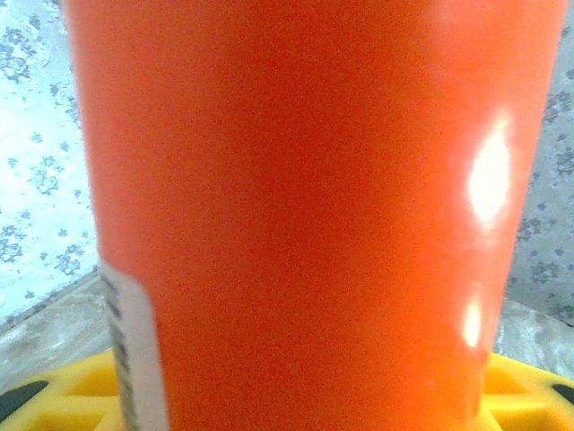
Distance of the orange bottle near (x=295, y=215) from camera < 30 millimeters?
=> no
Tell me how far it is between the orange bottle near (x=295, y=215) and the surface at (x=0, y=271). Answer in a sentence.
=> It's about 493 millimeters.
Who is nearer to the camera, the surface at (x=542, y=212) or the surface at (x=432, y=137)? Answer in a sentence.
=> That's the surface at (x=432, y=137).
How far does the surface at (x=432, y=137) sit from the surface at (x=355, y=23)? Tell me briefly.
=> About 16 millimeters.
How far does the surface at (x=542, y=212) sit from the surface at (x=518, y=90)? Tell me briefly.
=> Around 652 millimeters, point to point.
